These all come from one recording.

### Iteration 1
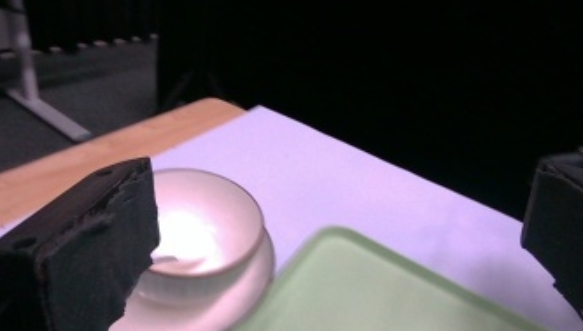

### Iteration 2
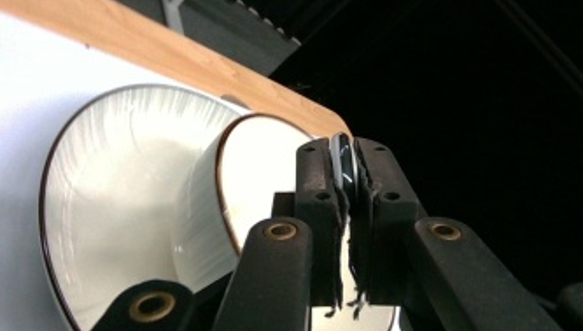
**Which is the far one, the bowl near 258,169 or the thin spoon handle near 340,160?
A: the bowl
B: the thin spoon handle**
A: the bowl

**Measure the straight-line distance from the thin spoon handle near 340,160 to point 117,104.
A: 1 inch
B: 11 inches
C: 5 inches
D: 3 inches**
C: 5 inches

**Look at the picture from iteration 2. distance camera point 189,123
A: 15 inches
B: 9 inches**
B: 9 inches

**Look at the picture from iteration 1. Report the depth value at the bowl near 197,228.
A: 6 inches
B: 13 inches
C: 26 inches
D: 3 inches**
B: 13 inches

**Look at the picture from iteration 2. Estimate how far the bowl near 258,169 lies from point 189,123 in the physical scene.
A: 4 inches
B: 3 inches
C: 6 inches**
B: 3 inches

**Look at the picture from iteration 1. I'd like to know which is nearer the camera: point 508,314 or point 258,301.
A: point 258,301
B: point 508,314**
A: point 258,301

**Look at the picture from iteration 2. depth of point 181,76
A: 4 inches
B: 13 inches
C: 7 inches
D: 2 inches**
B: 13 inches

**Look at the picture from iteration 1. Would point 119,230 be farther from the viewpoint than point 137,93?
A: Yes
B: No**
B: No

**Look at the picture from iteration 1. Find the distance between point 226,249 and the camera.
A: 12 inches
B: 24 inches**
A: 12 inches

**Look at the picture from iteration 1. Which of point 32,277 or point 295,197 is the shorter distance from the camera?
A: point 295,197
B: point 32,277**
B: point 32,277

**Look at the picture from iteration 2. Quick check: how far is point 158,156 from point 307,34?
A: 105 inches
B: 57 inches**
A: 105 inches

